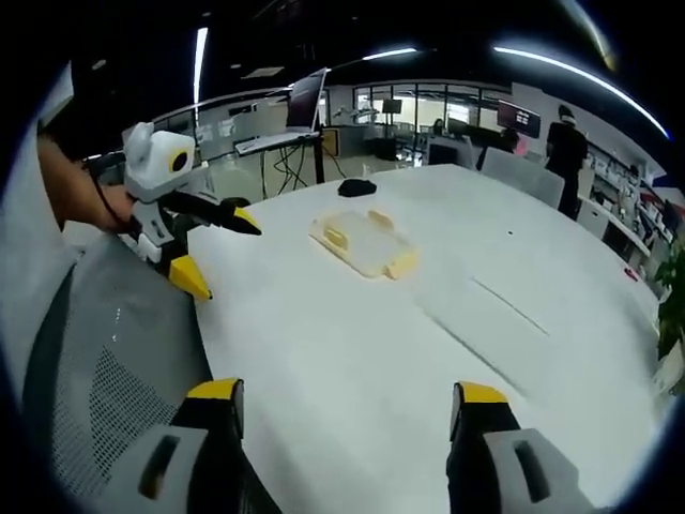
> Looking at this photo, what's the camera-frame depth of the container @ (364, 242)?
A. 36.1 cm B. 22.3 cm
A
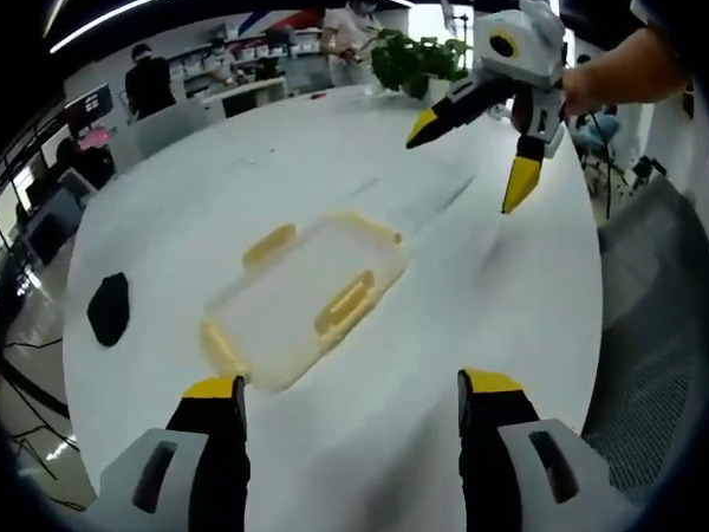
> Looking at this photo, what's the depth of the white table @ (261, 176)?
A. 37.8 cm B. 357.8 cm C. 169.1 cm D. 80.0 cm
A
